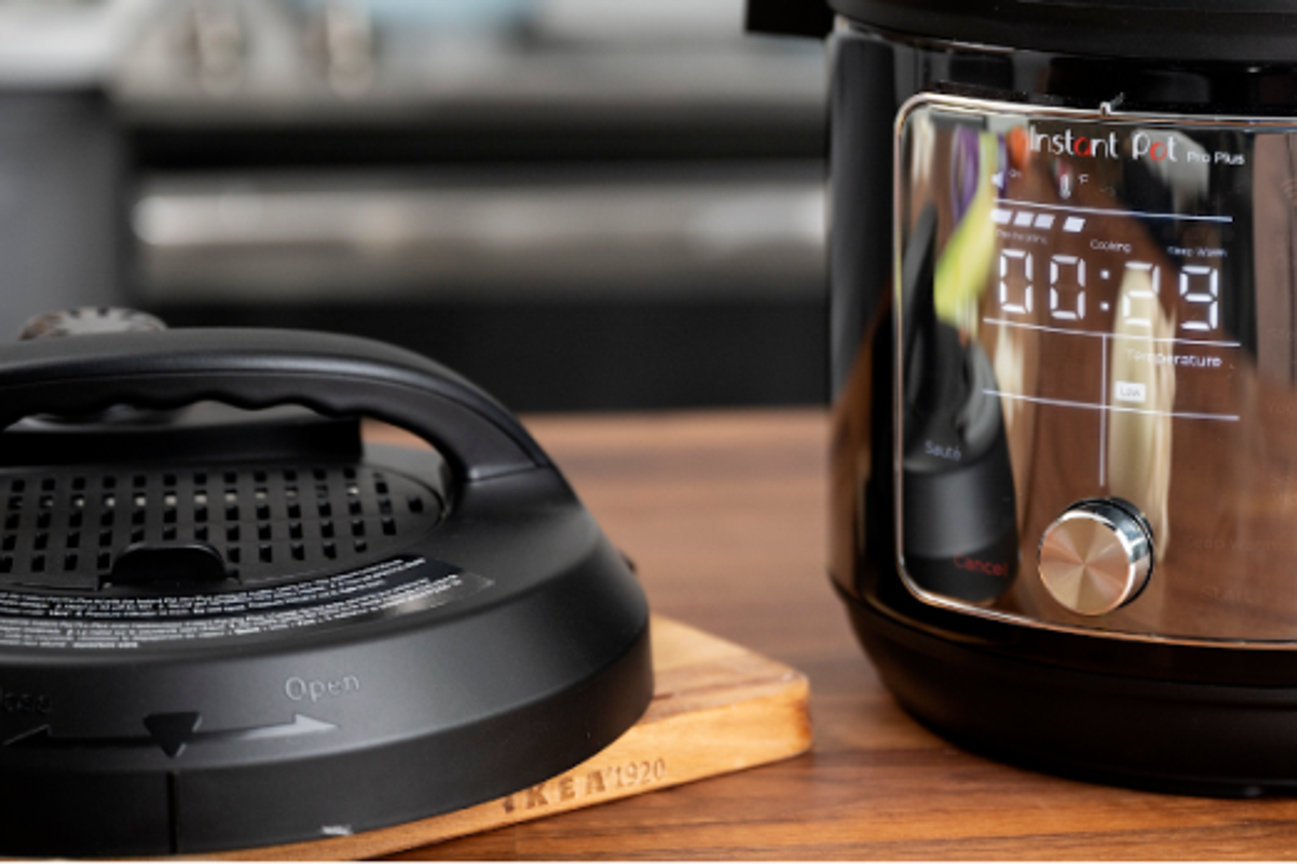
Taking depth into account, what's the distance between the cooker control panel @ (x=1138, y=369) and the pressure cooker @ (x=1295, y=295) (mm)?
49 millimetres.
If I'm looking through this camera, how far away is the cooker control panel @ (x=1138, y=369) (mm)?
907 millimetres.
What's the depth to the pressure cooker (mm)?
893 millimetres.
